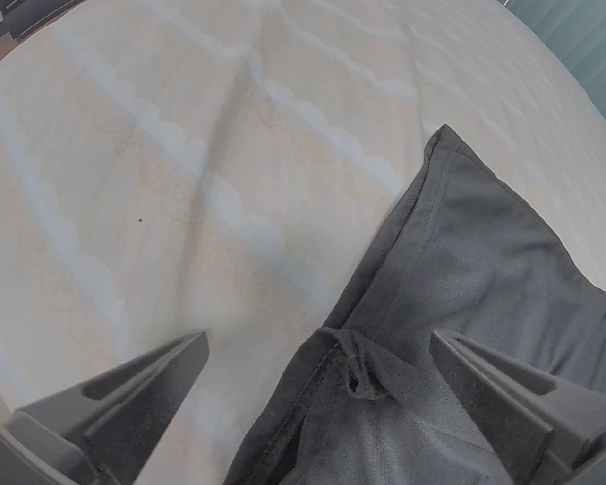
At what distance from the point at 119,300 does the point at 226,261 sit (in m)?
0.05

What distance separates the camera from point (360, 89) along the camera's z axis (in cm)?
15.7

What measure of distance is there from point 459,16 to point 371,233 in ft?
1.57

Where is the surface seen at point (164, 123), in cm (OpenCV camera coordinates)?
(-8.1, -6.6, 12.1)

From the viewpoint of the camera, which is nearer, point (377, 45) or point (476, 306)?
point (476, 306)

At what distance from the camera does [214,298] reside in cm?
10.6

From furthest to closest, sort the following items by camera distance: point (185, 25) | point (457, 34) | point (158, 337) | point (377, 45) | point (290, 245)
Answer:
point (457, 34), point (377, 45), point (185, 25), point (290, 245), point (158, 337)

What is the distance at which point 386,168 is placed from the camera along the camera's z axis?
141mm

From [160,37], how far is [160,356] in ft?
0.70

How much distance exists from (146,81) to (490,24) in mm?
648

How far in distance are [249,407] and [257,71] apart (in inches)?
7.60

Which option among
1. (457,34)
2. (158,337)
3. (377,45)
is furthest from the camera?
(457,34)

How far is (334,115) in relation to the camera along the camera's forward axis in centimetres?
14.6

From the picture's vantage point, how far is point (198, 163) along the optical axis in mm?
113

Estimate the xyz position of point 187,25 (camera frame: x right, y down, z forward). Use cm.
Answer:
(-9.8, -17.4, 14.4)

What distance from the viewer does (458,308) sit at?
0.400 ft

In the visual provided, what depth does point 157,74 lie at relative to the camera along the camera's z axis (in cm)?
12.8

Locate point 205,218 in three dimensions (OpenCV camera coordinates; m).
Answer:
(-0.047, -0.011, 0.113)

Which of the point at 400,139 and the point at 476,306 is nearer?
the point at 476,306

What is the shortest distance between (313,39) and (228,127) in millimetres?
126

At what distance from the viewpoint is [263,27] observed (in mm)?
154

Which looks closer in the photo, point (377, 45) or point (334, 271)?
point (334, 271)

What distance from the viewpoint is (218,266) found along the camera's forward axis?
0.11 metres
